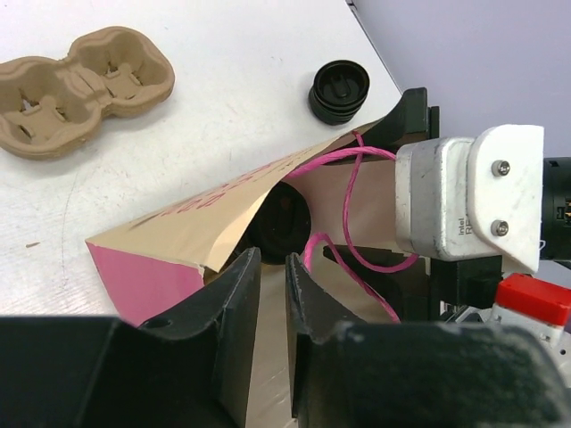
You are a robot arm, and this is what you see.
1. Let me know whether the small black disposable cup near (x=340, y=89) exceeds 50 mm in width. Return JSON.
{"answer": true}
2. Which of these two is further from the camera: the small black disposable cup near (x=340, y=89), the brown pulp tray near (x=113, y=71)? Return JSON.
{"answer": "small black disposable cup"}
